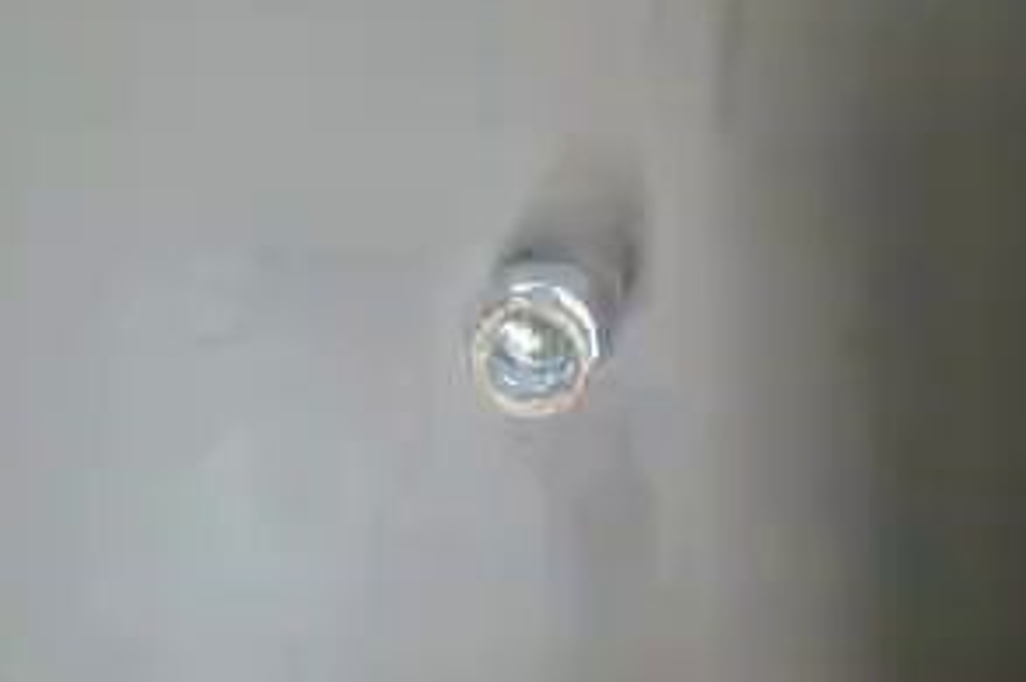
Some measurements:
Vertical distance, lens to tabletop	573 millimeters
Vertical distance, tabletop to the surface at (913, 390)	0 millimeters
